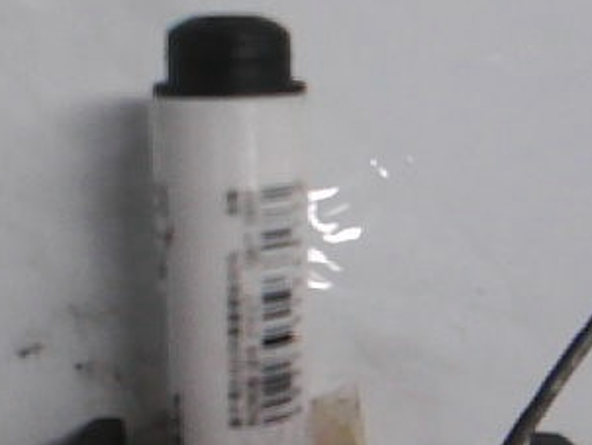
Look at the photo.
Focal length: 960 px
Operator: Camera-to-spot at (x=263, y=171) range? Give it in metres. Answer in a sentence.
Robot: The spot at (x=263, y=171) sits about 0.091 meters away.
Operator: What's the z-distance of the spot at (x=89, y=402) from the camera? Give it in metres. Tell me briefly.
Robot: 0.111 meters.
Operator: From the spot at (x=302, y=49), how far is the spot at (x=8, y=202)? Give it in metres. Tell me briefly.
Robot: Roughly 0.037 meters in a straight line.
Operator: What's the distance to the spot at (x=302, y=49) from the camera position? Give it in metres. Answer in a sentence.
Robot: It's roughly 0.113 meters from the lens.
